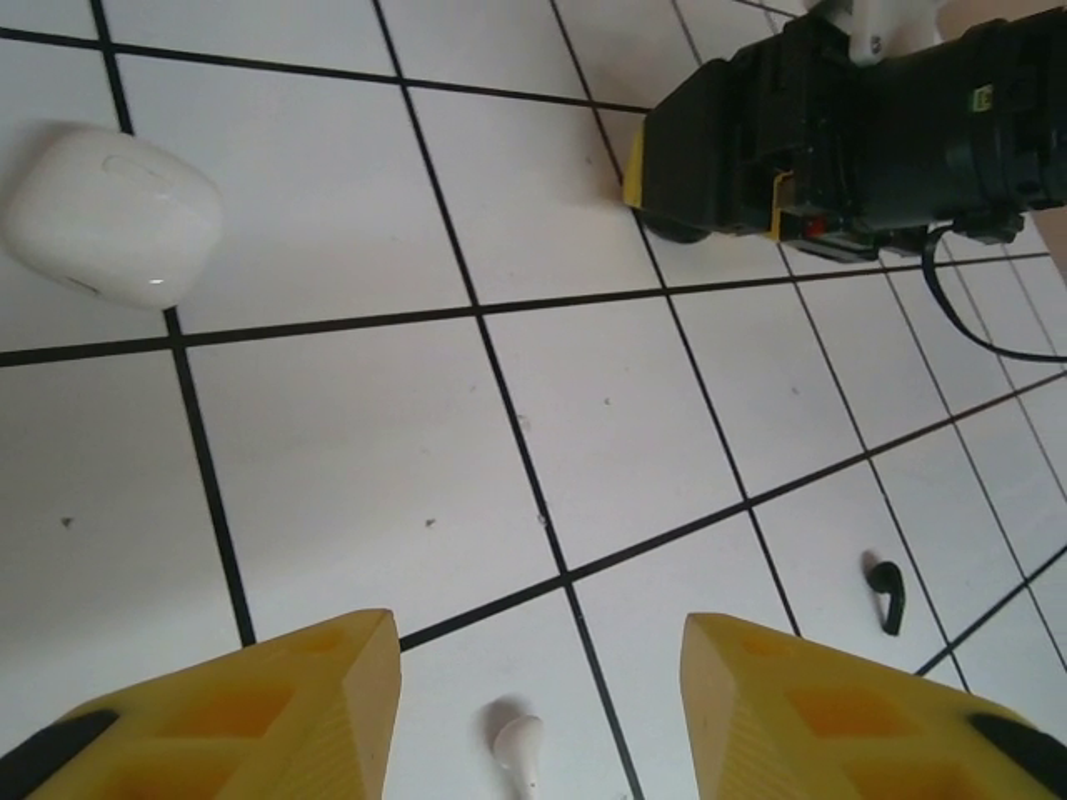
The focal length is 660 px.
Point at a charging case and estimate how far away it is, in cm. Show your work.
Pixel: (112, 217)
Endpoints: (79, 289), (151, 145)
Span in the image = √((151 − 79)² + (289 − 145)²) = 161 px
Physical span ≈ 4.5 cm
Depth = focal length × physical span ÷ span in the image = 660 × 4.5 ÷ 161 = 18.4 cm
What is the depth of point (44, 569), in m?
0.153
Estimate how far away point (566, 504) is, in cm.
23.4
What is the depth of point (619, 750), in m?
0.213
